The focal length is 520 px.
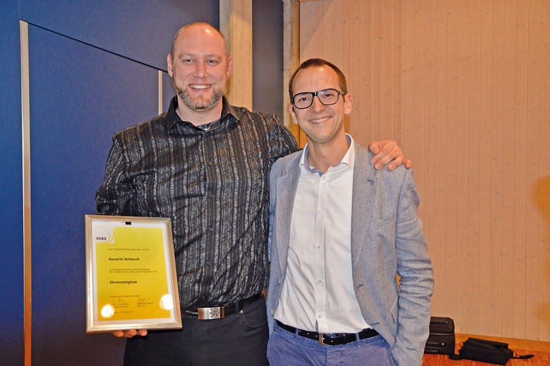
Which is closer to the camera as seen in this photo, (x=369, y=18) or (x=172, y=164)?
(x=172, y=164)

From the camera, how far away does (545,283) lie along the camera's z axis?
5383 mm

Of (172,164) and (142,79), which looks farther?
(142,79)

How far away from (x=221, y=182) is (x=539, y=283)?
455 centimetres

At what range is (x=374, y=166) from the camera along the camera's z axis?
76.7 inches

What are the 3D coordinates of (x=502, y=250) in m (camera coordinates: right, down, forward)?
(2.42, 0.72, 5.52)

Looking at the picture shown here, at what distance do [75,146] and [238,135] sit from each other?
3.84 ft

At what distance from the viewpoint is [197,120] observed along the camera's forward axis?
222 centimetres

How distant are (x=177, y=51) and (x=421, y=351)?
5.07 feet

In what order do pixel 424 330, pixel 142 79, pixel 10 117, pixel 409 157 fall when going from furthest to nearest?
1. pixel 409 157
2. pixel 142 79
3. pixel 10 117
4. pixel 424 330

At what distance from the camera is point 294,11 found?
20.3 feet

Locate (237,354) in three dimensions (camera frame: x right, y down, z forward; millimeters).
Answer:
(-150, 684, 2066)

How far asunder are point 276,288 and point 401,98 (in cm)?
434

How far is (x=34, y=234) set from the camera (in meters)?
2.66

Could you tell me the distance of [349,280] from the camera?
74.5 inches

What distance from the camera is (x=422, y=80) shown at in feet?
19.1

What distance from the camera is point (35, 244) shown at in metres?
2.66

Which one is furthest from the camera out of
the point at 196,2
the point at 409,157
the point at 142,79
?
the point at 409,157

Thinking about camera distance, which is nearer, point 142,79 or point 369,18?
point 142,79

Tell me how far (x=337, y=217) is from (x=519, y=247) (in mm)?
4272

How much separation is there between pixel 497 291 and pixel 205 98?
180 inches

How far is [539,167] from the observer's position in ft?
17.8

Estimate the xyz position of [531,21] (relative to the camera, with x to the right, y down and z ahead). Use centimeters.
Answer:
(269, -169, 543)
